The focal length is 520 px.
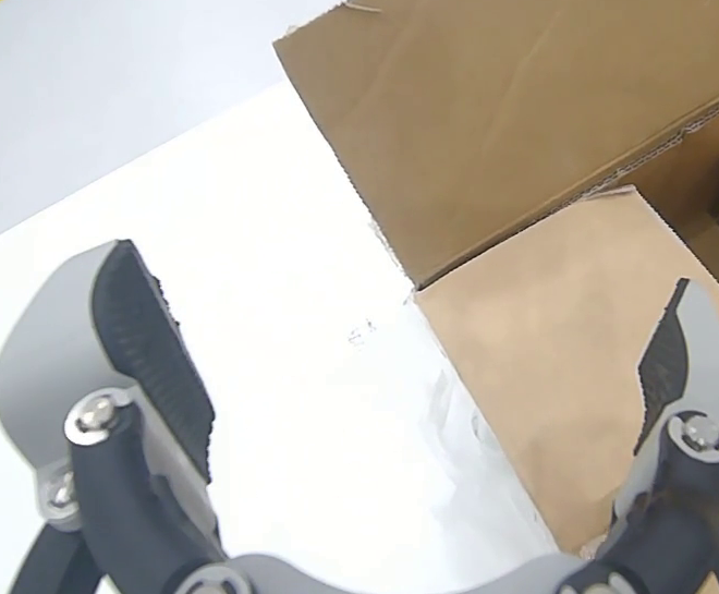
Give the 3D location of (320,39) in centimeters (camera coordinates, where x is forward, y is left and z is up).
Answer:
(17.9, 1.4, 9.0)

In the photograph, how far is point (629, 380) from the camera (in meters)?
0.203

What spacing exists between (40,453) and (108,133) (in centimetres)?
156.8

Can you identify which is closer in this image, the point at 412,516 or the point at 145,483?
the point at 145,483

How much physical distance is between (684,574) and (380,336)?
338 mm

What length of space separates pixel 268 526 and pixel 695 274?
315 mm

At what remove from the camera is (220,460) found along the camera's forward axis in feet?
1.318

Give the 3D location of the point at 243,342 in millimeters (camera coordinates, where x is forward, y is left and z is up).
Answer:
(428, 92, -36)

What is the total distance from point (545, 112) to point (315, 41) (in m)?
0.102

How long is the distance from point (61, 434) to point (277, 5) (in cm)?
162.2

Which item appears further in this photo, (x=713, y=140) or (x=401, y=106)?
(x=713, y=140)

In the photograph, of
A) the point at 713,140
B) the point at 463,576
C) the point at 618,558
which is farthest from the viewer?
the point at 463,576

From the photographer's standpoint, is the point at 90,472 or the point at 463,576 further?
the point at 463,576

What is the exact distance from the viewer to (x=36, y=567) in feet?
0.268

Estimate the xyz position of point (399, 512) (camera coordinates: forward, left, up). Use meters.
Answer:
(0.354, -0.027, -0.143)

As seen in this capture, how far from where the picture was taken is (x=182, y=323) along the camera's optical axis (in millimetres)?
449

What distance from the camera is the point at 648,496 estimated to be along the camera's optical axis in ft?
0.248

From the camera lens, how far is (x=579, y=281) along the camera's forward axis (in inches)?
8.61

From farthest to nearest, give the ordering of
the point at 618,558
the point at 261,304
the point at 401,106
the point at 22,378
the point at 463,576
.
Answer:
the point at 261,304 > the point at 463,576 > the point at 401,106 > the point at 22,378 > the point at 618,558

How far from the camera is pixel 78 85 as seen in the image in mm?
1542

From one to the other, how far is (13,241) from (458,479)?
48.8 centimetres

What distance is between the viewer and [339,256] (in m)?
0.439

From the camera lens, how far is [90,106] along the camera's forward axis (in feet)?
4.911
